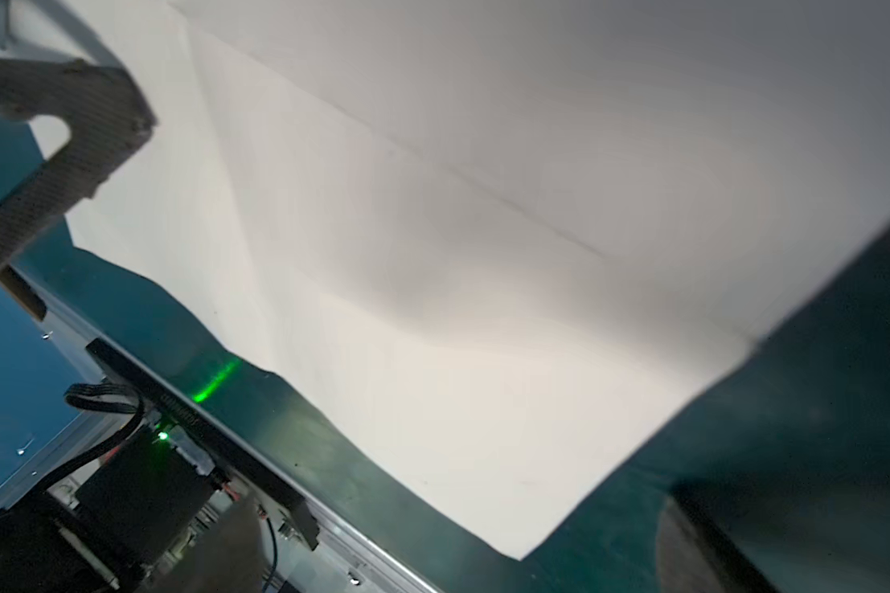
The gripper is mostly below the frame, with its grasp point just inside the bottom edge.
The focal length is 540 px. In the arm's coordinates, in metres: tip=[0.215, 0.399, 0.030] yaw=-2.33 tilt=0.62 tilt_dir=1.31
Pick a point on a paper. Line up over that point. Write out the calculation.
Paper: pixel (558, 53)
Going straight down, the gripper lands at: (514, 425)
Error right in the picture ≈ 0.000 m
Error up in the picture ≈ 0.076 m
Picture right, in the arm's axes = (cos(yaw), sin(yaw)) = (cos(-2.33), sin(-2.33)) = (-0.688, -0.725)
Picture up, in the arm's axes = (-sin(yaw), cos(yaw)) = (0.725, -0.688)
Move = error right × picture right + error up × picture up = 0.000 × (-0.688, -0.725) + 0.076 × (0.725, -0.688) = (0.055, -0.052) m
New position = tip + move = (0.215, 0.399) + (0.055, -0.052) = (0.270, 0.347) m
Length of the move = √(0.055² + (-0.052)²) = 0.076 m
Lined up already (within 0.02 m)? 0.076 ≥ 0.02, so no
